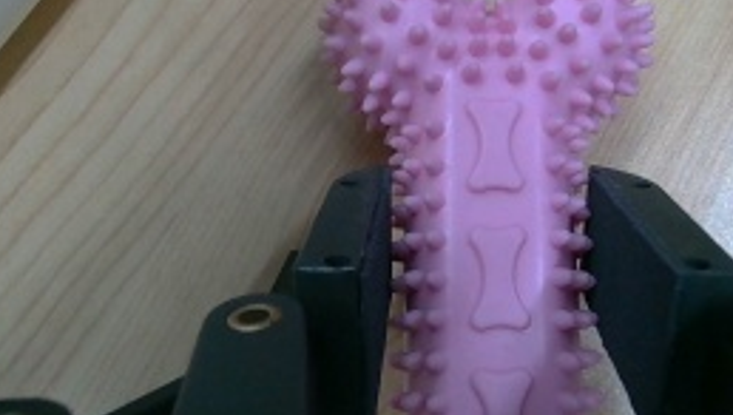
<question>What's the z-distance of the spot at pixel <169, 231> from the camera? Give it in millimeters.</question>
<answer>about 125 mm</answer>
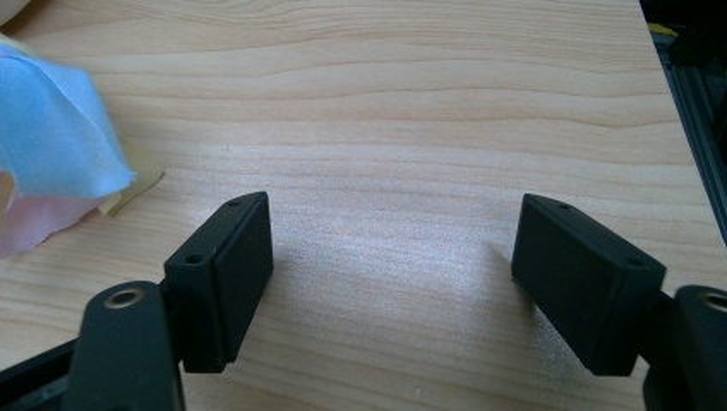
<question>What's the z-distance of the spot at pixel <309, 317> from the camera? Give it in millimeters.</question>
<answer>about 97 mm</answer>
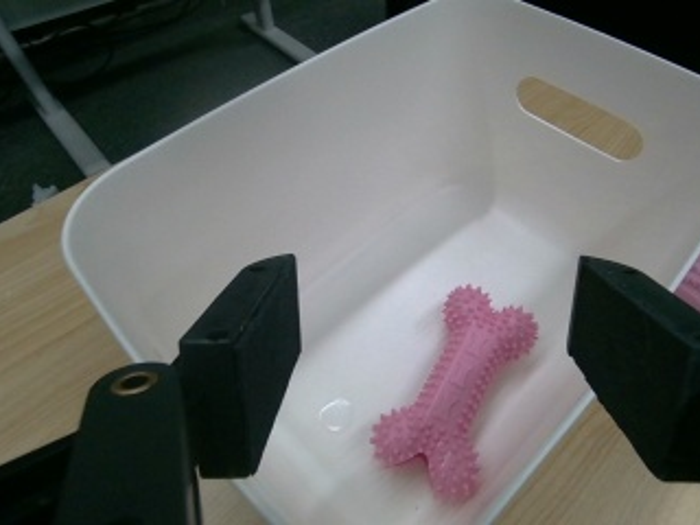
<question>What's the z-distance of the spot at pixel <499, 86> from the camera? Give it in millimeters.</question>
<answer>about 296 mm</answer>
